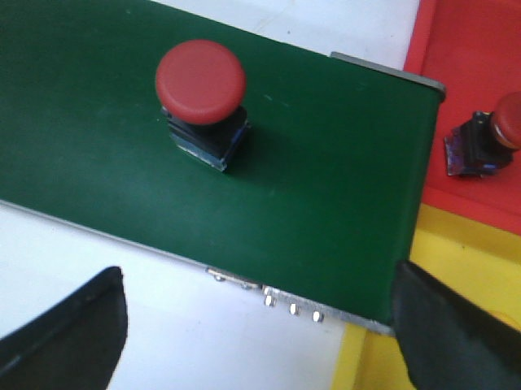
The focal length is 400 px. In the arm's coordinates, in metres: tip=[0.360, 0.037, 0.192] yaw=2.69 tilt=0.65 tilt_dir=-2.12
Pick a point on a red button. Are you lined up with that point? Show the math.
Red button: at (199, 75)
Spot straight below the gripper: (249, 302)
Offset right in the picture ≈ -0.025 m
Offset up in the picture ≈ 0.090 m
Picture right, in the arm's axes = (cos(yaw), sin(yaw)) = (cos(2.69), sin(2.69)) = (-0.900, 0.436)
Picture up, in the arm's axes = (-sin(yaw), cos(yaw)) = (-0.436, -0.900)
Move = offset right × picture right + offset up × picture up = -0.025 × (-0.900, 0.436) + 0.090 × (-0.436, -0.900) = (-0.017, -0.092) m
Target = tip + move = (0.360, 0.037) + (-0.017, -0.092) = (0.343, -0.055) m
Length of the move = √((-0.017)² + (-0.092)²) = 0.094 m
Lined up (within 0.02 m)? 0.094 ≥ 0.02, so no
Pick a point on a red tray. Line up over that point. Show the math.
Red tray: at (466, 42)
Spot straight below the gripper: (249, 302)
Offset right in the picture ≈ 0.187 m
Offset up in the picture ≈ 0.212 m
Picture right, in the arm's axes = (cos(yaw), sin(yaw)) = (cos(2.69), sin(2.69)) = (-0.900, 0.436)
Picture up, in the arm's axes = (-sin(yaw), cos(yaw)) = (-0.436, -0.900)
Move = offset right × picture right + offset up × picture up = 0.187 × (-0.900, 0.436) + 0.212 × (-0.436, -0.900) = (-0.261, -0.109) m
Target = tip + move = (0.360, 0.037) + (-0.261, -0.109) = (0.099, -0.072) m
Length of the move = √((-0.261)² + (-0.109)²) = 0.283 m
Lined up to begin with (within 0.02 m)? 0.283 ≥ 0.02, so no
